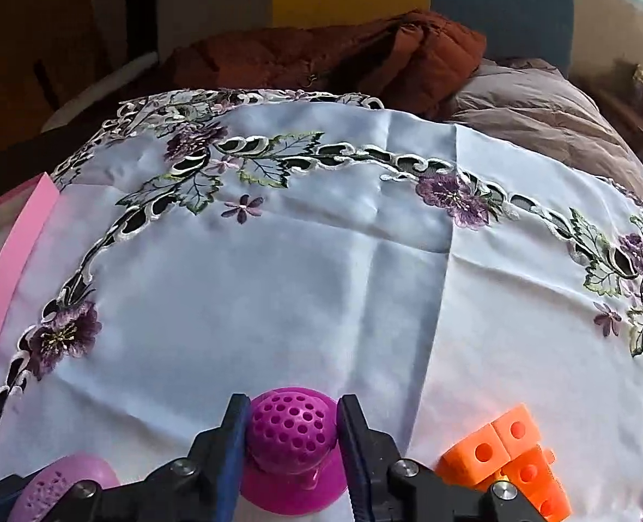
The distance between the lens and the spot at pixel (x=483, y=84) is 45.7 centimetres.
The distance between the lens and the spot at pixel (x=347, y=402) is 10.5 centimetres.
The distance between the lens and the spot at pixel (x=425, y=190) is 23.5 centimetres.
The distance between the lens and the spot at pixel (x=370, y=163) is 25.5 centimetres.
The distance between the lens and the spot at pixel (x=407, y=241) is 20.1 centimetres.
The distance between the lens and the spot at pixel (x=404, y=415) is 13.3 centimetres.
